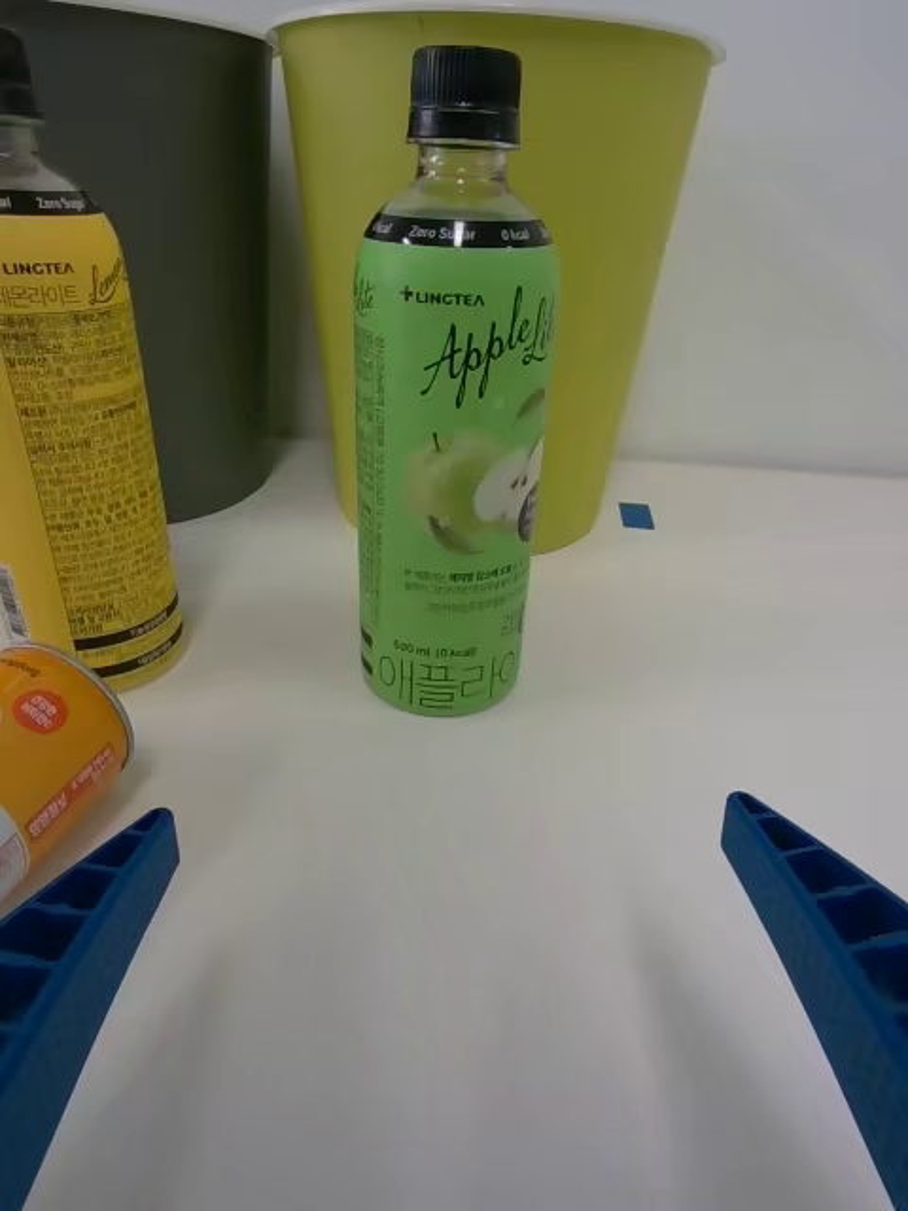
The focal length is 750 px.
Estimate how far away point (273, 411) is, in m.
0.526
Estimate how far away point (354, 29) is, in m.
0.272
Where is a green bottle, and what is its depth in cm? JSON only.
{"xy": [454, 299], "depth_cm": 20.2}
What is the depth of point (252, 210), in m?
0.372
